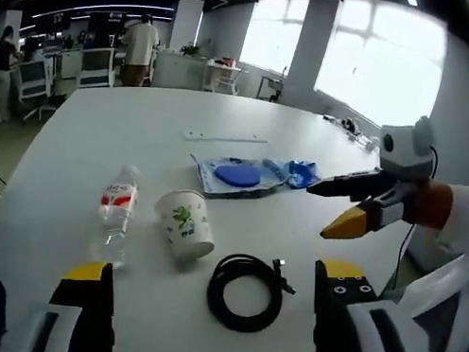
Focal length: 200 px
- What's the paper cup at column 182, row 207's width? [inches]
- I'd estimate 2.4 inches.
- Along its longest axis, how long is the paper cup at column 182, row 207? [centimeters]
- It comes to about 9.5 centimeters.
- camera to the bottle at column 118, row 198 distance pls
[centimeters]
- 24.6 centimeters.
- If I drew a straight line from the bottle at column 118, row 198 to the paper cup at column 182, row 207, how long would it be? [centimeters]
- 8.8 centimeters or so.
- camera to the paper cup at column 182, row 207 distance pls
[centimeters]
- The camera is 25.6 centimeters from the paper cup at column 182, row 207.
